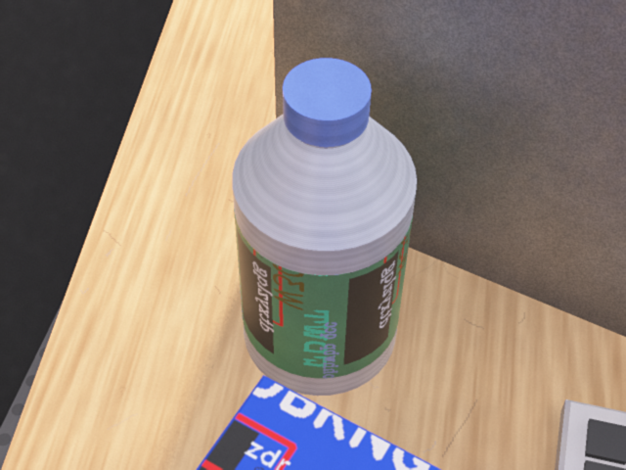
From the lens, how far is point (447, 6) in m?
0.385

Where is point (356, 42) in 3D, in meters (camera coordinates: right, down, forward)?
(0.017, -0.077, 0.421)

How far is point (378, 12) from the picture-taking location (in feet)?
1.325

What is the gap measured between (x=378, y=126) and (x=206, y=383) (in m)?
0.146

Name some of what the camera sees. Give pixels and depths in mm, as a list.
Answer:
- bottle (323, 233): 369 mm

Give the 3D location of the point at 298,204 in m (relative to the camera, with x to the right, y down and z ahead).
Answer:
(-0.005, -0.011, 0.367)

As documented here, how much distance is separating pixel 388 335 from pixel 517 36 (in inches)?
5.40

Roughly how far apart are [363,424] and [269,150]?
137mm

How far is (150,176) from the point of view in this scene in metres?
0.529

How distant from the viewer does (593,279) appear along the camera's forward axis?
0.456m

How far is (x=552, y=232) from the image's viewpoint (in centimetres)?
44.7

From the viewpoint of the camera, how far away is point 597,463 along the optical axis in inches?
16.41

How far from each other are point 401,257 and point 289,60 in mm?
104

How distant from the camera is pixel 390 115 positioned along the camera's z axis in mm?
442

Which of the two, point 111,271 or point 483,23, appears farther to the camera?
point 111,271

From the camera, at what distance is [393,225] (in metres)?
0.377

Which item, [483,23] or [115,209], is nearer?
[483,23]

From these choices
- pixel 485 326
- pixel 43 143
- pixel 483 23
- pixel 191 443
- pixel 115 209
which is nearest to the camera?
pixel 483 23
